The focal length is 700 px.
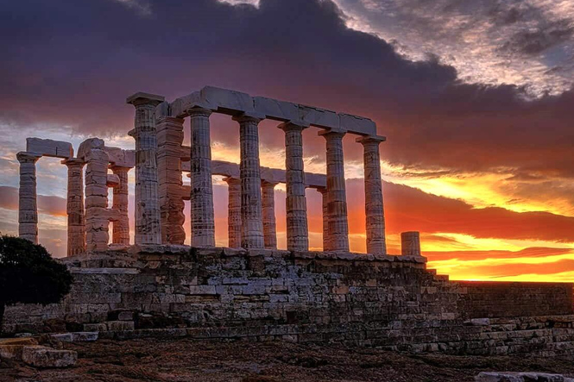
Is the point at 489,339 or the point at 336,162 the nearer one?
the point at 489,339

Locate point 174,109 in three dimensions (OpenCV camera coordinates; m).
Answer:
(-4.70, -3.44, 29.21)

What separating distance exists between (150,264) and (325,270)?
7610 millimetres

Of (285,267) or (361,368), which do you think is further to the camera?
(285,267)

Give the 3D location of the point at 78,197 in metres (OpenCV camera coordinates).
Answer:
(-10.50, 0.30, 35.20)

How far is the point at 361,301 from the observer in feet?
92.2

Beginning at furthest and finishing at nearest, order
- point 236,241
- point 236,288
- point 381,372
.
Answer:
point 236,241 → point 236,288 → point 381,372

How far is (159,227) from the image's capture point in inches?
1048

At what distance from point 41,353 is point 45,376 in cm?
115

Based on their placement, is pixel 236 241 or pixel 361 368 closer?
pixel 361 368

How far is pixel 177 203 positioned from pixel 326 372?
15.3 meters

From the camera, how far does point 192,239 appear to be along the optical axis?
27.3 meters

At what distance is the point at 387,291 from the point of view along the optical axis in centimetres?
2942

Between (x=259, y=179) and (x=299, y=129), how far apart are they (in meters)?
3.56

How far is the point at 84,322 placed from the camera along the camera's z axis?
67.0ft

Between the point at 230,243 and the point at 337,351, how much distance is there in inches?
722

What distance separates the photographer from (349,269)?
28304mm

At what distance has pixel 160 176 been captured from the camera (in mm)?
29789

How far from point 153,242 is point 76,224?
33.8 feet

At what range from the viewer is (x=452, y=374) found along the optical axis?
55.6ft

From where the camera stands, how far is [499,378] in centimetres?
1478

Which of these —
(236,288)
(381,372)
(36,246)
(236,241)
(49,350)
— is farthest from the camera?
(236,241)

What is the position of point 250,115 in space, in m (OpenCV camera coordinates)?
(-1.53, -3.20, 29.33)
